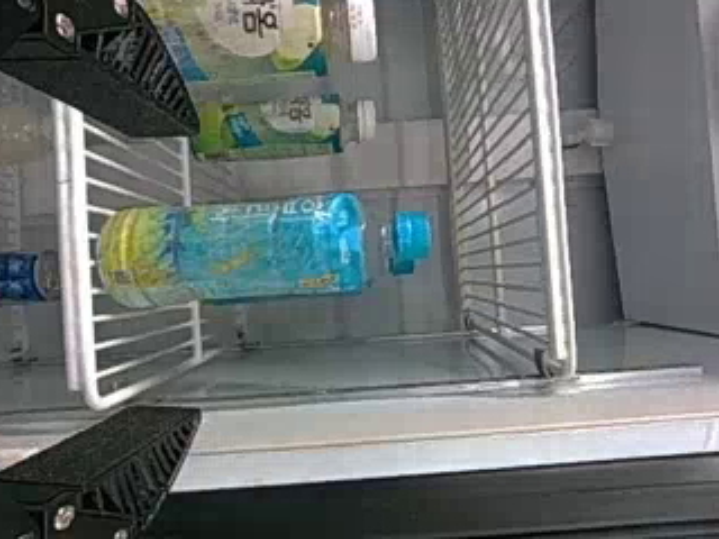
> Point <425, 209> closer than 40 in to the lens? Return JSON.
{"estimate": true}
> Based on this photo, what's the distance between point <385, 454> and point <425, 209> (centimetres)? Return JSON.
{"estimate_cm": 44.6}
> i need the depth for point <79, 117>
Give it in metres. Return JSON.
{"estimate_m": 0.289}
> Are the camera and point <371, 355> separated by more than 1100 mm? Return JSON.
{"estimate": false}
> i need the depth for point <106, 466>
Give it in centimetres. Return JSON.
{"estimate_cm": 12.2}
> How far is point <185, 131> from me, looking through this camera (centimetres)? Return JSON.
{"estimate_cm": 18.7}
